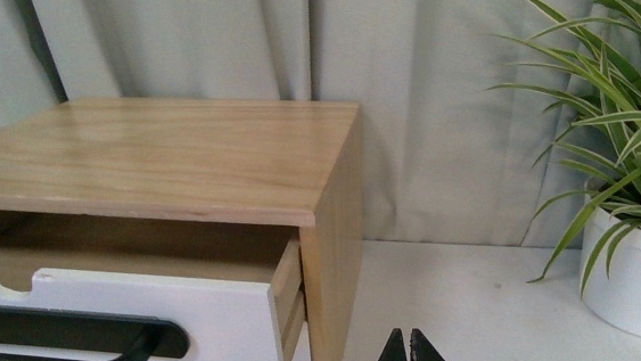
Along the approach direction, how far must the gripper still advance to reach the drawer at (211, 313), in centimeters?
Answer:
Something like 12.1 centimeters.
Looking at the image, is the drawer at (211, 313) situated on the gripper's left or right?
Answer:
Left, as far as I can tell.
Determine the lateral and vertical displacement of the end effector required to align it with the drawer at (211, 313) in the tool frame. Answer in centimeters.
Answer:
Move 9.0 centimeters left and 9.3 centimeters down.
